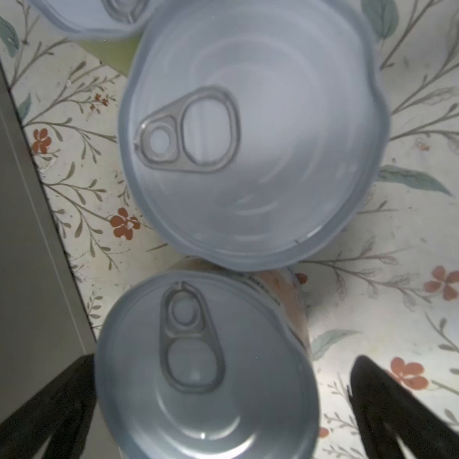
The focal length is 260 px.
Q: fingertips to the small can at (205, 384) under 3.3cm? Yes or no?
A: Yes
